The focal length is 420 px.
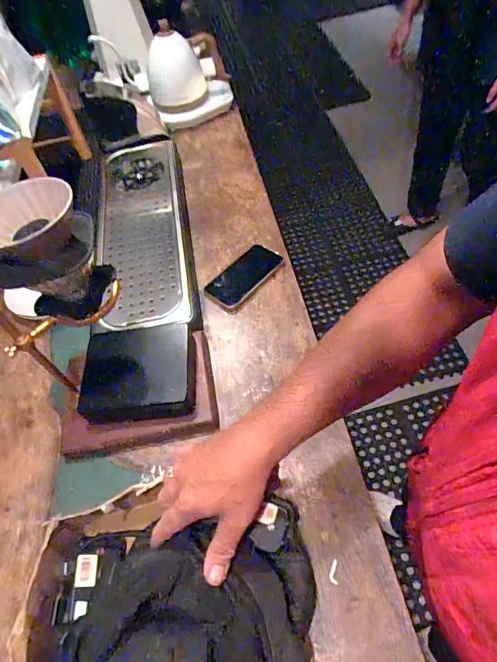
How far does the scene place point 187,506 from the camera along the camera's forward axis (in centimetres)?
38.4

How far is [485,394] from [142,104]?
2.966ft

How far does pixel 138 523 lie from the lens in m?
0.51

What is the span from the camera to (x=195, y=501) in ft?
1.25

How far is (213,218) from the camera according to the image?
821mm

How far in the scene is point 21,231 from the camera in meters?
0.44

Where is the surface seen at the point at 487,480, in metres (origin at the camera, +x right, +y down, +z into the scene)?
(0.167, 0.105, 0.292)

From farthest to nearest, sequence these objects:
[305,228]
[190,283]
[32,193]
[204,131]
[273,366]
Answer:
[204,131], [305,228], [190,283], [273,366], [32,193]

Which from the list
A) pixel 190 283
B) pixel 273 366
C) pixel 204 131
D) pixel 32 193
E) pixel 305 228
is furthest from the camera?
pixel 204 131

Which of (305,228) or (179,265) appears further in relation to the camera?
(305,228)

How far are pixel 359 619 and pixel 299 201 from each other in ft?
2.14

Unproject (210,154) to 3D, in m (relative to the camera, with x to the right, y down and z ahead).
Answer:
(-0.084, -0.391, 0.922)

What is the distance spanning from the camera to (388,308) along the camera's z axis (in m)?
0.37

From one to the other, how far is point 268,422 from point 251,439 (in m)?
0.02

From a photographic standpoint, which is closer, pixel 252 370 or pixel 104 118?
pixel 252 370

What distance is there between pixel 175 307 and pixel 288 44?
0.38 metres

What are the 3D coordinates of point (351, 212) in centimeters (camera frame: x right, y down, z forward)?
(21.9, -25.2, 88.6)

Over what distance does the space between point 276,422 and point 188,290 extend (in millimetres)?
353

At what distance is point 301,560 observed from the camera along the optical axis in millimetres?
434

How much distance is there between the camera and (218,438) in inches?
15.40

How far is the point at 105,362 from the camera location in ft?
1.95

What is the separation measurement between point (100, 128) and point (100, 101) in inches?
2.38

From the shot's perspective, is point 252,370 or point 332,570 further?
point 252,370
